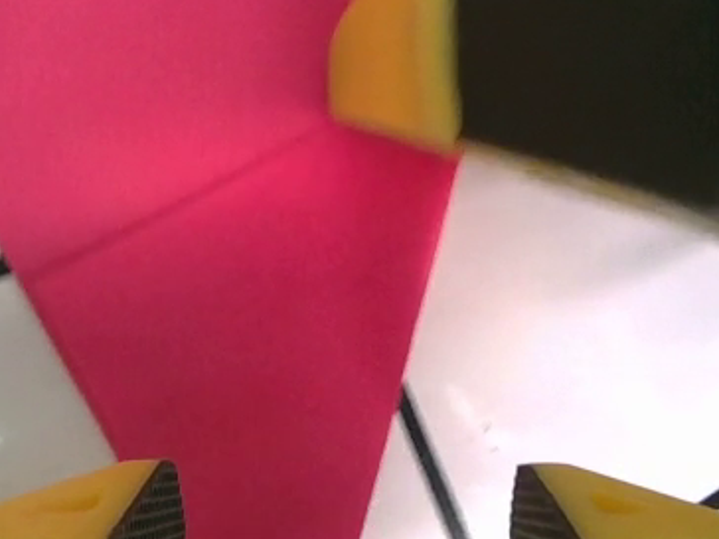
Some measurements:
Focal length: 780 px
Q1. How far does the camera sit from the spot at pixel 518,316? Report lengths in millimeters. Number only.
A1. 166

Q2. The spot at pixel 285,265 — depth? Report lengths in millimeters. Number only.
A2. 150

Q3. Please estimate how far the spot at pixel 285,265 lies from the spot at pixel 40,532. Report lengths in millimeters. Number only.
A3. 82

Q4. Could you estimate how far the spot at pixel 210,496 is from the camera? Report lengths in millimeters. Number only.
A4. 140

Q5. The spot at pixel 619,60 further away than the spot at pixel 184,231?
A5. No

